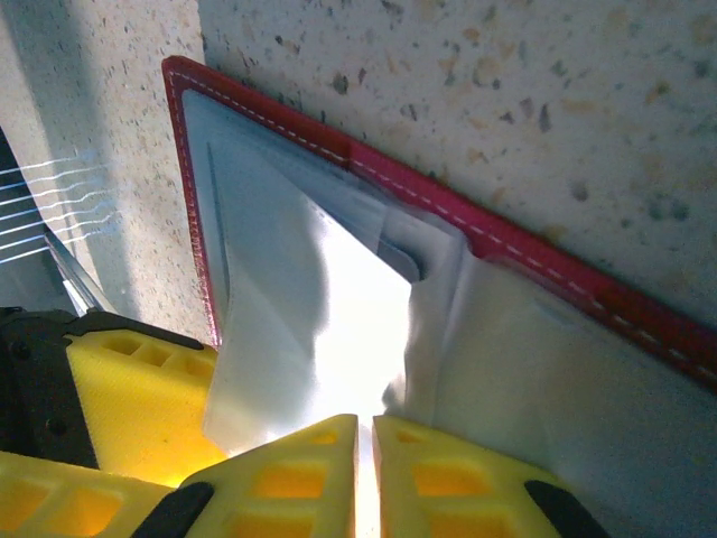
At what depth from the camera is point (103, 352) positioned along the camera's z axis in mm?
128

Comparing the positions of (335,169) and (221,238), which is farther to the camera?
(221,238)

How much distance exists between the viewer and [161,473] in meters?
0.14

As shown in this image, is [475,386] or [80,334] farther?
[80,334]

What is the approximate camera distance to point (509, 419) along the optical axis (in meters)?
0.07

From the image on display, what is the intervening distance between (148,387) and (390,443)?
0.277 feet

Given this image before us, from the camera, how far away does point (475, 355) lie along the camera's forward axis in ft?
0.22

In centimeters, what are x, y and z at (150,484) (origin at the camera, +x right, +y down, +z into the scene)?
(-4.3, 4.4, 9.0)

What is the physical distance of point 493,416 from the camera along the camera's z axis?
7.0 cm

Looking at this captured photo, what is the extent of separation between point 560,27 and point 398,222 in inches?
1.29

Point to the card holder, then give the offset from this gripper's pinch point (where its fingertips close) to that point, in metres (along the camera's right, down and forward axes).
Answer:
[538, 263], offset (0.021, -0.036, -0.037)

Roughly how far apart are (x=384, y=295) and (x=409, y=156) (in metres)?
0.02

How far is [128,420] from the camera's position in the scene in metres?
0.13

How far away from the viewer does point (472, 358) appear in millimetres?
68

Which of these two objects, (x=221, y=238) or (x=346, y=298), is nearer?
(x=346, y=298)

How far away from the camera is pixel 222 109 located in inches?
3.69

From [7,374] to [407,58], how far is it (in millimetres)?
142

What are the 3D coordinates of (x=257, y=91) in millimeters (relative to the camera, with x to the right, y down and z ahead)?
(-20, -36, 86)
